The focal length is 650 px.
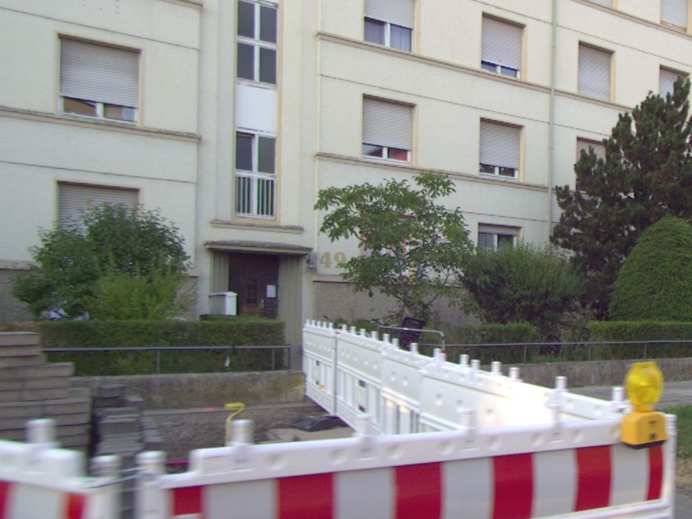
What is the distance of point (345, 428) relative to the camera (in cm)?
744

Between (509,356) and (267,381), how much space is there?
4481mm

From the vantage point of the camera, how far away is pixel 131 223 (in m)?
13.2

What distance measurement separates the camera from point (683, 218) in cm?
1626

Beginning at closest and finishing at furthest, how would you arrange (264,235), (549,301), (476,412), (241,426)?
(476,412), (241,426), (549,301), (264,235)

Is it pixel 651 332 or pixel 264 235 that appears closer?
pixel 651 332

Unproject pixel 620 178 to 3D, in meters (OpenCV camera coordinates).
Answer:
(7.37, -2.13, 16.82)

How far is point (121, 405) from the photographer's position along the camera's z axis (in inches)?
221

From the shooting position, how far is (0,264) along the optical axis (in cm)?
1468

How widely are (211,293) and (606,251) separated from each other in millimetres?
10488

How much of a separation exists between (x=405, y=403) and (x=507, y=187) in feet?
50.9

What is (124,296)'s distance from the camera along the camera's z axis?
995cm

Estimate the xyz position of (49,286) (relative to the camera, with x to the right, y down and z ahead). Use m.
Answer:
(-5.10, 0.50, 12.29)

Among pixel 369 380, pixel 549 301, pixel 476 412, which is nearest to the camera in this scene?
pixel 476 412

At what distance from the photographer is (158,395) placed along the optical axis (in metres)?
8.89

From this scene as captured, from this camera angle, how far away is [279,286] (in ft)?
56.4

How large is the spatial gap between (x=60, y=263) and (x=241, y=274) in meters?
5.18

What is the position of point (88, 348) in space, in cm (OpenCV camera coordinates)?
(-323, 111, 883)

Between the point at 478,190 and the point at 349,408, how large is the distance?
1335 centimetres

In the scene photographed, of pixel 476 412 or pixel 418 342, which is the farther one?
pixel 418 342

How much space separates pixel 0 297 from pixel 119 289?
6.10 m

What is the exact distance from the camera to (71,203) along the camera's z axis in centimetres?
1542

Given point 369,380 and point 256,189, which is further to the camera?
point 256,189
